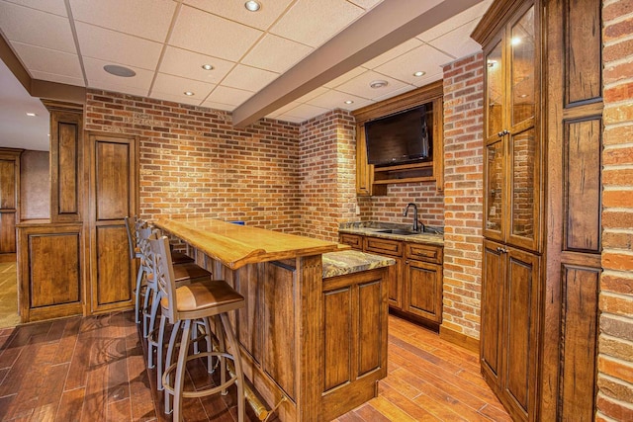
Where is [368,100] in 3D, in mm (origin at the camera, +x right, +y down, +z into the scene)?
(657, -1402, 3842)

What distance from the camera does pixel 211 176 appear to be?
4207 millimetres

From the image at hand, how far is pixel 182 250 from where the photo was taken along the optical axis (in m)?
3.95

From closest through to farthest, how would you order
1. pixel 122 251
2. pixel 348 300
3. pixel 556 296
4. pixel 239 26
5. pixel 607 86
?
pixel 607 86 → pixel 556 296 → pixel 348 300 → pixel 239 26 → pixel 122 251

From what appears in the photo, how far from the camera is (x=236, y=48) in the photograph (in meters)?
2.55

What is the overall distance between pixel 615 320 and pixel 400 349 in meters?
1.80

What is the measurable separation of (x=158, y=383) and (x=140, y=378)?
233mm

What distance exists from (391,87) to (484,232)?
2.00 m

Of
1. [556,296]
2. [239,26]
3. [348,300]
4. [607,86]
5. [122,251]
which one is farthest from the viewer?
[122,251]

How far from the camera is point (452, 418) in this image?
1829 millimetres

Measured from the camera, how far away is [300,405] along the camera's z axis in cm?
162

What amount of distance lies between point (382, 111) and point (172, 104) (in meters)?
2.71

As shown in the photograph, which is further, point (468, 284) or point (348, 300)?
point (468, 284)

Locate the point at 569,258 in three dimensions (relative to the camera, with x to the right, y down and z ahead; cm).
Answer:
(115, 22, 138)

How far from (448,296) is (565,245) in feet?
5.38

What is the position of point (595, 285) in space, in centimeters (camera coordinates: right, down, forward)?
(119, 32, 130)

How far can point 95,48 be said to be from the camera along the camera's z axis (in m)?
2.52

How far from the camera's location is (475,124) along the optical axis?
2.68m

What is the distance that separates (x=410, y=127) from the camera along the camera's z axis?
356 cm

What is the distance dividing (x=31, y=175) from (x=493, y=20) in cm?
861

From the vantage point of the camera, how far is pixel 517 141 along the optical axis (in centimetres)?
179

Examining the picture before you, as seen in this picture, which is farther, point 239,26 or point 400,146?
point 400,146

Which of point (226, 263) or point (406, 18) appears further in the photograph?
point (406, 18)
